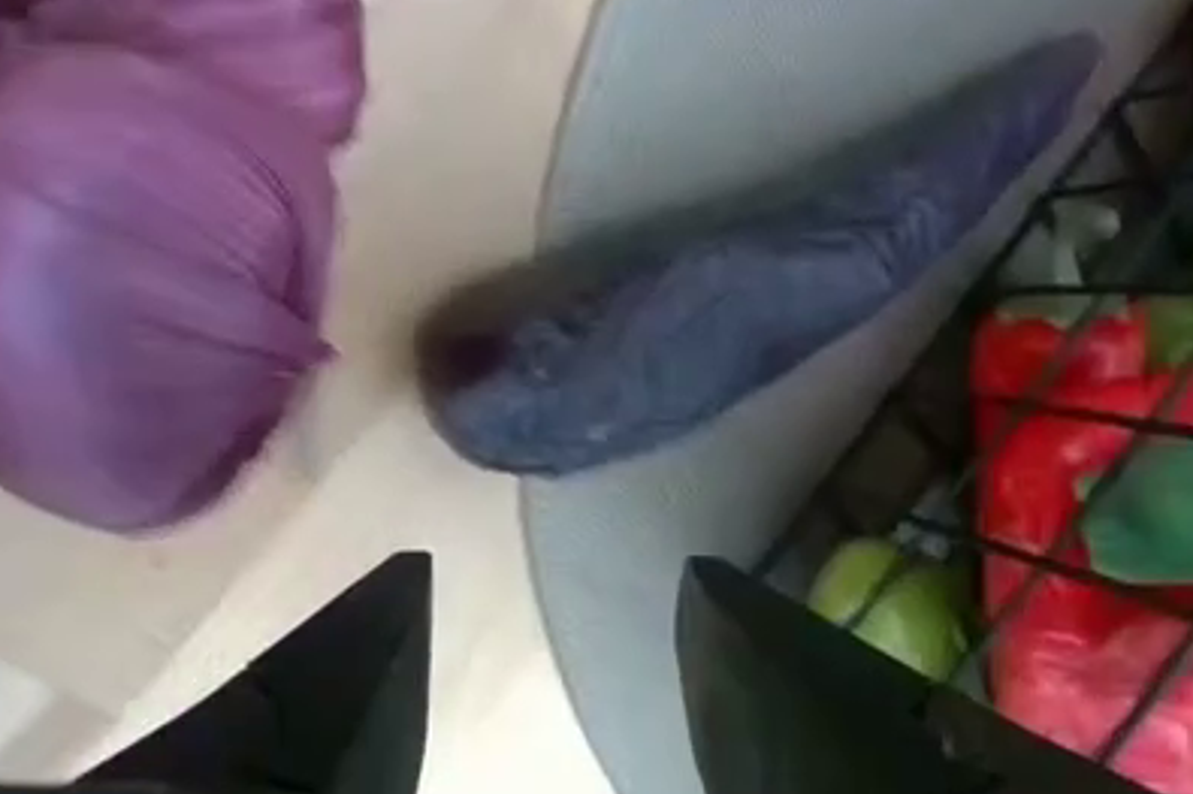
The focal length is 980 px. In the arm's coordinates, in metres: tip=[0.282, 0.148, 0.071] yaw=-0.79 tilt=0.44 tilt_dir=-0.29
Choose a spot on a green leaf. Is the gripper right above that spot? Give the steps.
Green leaf: at (1176, 514)
Where the gripper would land: (363, 479)
Gap right in the picture ≈ 0.130 m
Gap up in the picture ≈ -0.005 m
Picture right, in the arm's axes = (cos(yaw), sin(yaw)) = (cos(-0.79), sin(-0.79)) = (0.704, -0.710)
Picture up, in the arm's axes = (-sin(yaw), cos(yaw)) = (0.710, 0.704)
Move = gap right * picture right + gap up * picture up = 0.130 * (0.704, -0.710) + (-0.005) * (0.710, 0.704) = (0.088, -0.096) m
Target = tip + move = (0.282, 0.148) + (0.088, -0.096) = (0.370, 0.052) m
Distance to move = sqrt(0.088^2 + (-0.096)^2) = 0.130 m
Lined up (within 0.02 m)? 0.130 >= 0.02, so no
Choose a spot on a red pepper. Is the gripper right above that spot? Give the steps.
Red pepper: at (1016, 342)
Where the gripper would land: (363, 479)
Gap right in the picture ≈ 0.138 m
Gap up in the picture ≈ 0.023 m
Picture right, in the arm's axes = (cos(yaw), sin(yaw)) = (cos(-0.79), sin(-0.79)) = (0.704, -0.710)
Picture up, in the arm's axes = (-sin(yaw), cos(yaw)) = (0.710, 0.704)
Move = gap right * picture right + gap up * picture up = 0.138 * (0.704, -0.710) + 0.023 * (0.710, 0.704) = (0.113, -0.082) m
Target = tip + move = (0.282, 0.148) + (0.113, -0.082) = (0.395, 0.066) m
Distance to move = sqrt(0.113^2 + (-0.082)^2) = 0.140 m
Lined up (within 0.02 m)? 0.140 >= 0.02, so no
